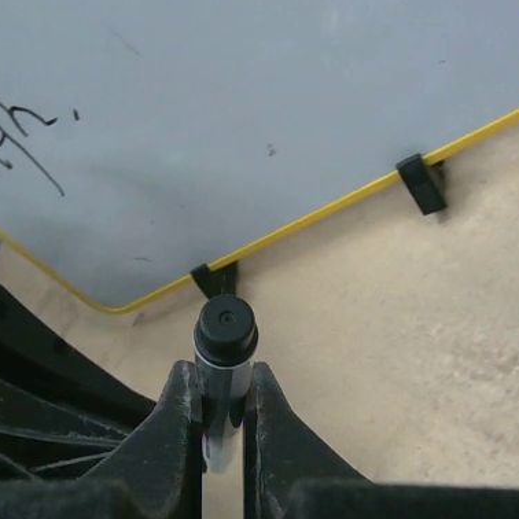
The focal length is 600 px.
Work out how far the short black cap located at 227,326 is from the camera's viewpoint. I need it in cm. ~9.5 cm.
Not the length, the width: how wide is the short black cap located at 227,326 in cm? ~1.0 cm.
distance camera the board
I need it in cm. ~31.4 cm.
